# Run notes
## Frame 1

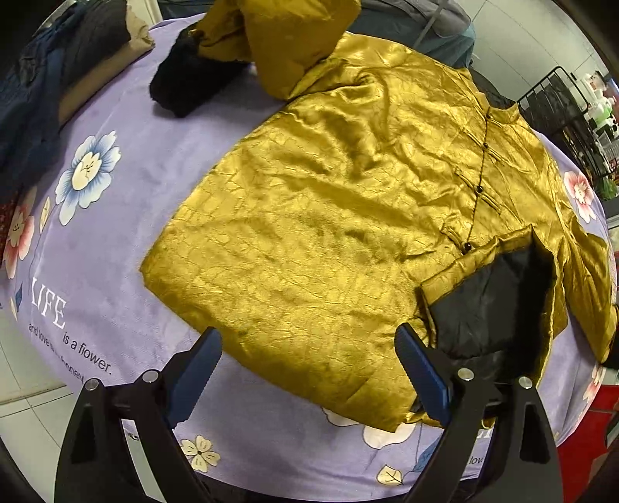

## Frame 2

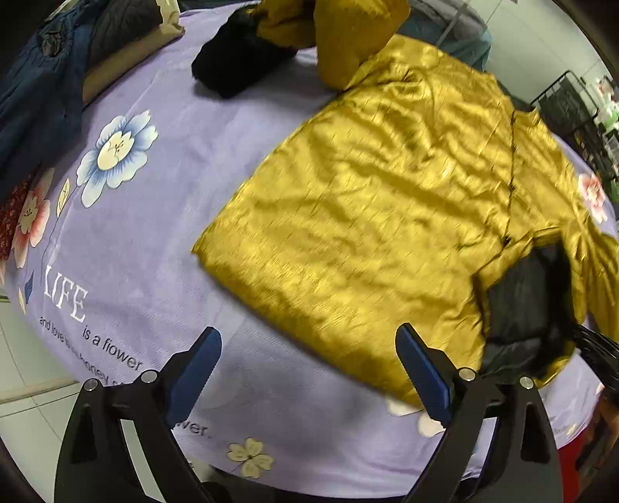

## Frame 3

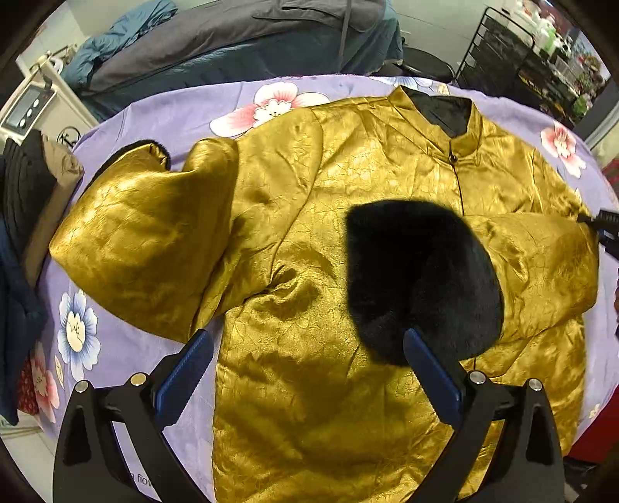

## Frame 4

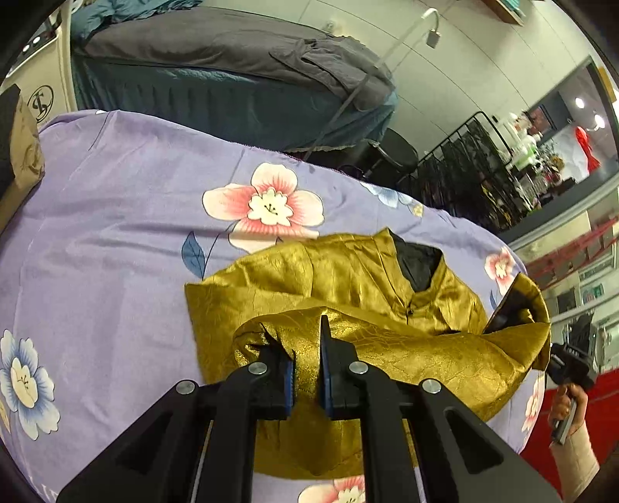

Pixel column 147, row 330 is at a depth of 8 in.
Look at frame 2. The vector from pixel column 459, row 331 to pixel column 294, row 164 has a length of 8 in.
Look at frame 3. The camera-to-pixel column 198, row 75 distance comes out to 24 in.
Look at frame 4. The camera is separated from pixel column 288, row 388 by 3 in.
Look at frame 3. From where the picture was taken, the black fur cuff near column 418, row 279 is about 8 in away.
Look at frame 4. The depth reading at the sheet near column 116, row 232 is 8 in.
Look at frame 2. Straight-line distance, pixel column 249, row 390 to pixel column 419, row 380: 5 in.
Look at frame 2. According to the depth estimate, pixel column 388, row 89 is 8 in from the camera.
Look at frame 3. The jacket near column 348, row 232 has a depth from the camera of 9 in.
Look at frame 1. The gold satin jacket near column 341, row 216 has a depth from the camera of 8 in.
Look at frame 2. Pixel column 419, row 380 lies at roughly 3 in from the camera.
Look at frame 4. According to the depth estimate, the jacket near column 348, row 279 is 11 in from the camera.
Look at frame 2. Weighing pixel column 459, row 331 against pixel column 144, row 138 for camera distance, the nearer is pixel column 459, row 331.
